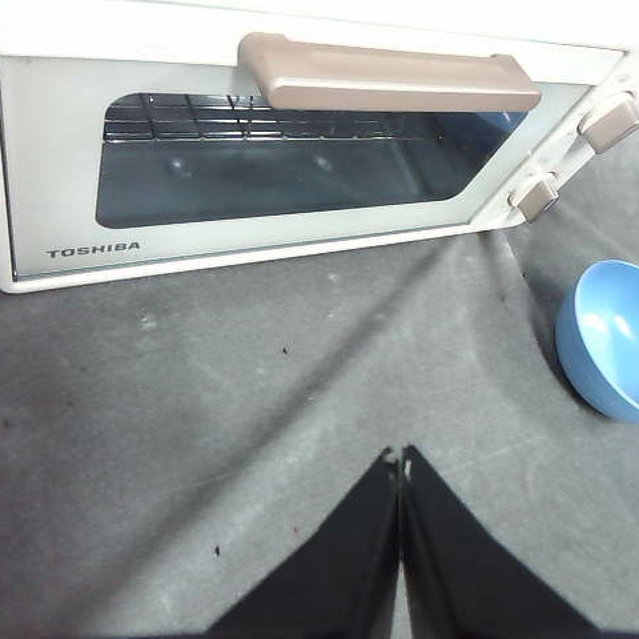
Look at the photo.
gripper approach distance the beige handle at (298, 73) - 12.0 cm
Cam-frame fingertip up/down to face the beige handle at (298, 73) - up
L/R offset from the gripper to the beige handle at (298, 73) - 3.7 cm to the left
